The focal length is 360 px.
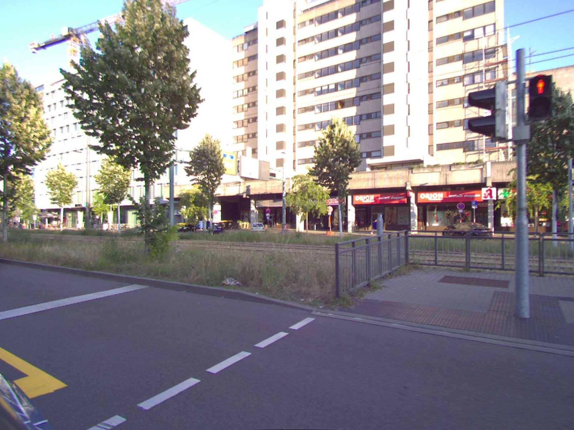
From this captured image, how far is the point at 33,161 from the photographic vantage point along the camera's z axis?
1579cm

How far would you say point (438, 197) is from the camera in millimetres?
35723

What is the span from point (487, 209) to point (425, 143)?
12.2 metres

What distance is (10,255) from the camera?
12.4 meters

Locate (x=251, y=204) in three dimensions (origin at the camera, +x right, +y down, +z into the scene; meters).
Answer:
(-4.83, -1.43, 49.35)

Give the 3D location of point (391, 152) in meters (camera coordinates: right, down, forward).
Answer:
(14.09, -8.16, 47.62)

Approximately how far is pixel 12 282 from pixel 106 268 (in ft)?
6.39

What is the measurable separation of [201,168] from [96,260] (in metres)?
18.4

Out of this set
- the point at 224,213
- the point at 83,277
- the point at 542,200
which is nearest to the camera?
the point at 83,277

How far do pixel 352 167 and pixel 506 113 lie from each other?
16301mm

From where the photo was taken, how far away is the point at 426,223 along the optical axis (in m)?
41.6

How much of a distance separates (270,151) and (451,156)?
1084 inches

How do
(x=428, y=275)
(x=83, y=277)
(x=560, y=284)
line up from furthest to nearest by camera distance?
(x=83, y=277) > (x=428, y=275) > (x=560, y=284)

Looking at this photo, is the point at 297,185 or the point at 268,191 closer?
the point at 297,185

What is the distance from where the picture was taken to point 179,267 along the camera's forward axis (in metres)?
8.67

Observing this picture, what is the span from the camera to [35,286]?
25.9 ft

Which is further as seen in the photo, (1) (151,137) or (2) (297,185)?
(2) (297,185)

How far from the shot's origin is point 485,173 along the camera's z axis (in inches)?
1264

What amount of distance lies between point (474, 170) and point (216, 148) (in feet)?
76.8

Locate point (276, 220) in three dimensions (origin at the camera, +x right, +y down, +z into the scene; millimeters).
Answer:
(-1541, 739, 53814)

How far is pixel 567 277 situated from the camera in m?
7.77

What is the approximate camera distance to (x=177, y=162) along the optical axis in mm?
10540

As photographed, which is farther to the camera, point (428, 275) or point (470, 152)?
point (470, 152)
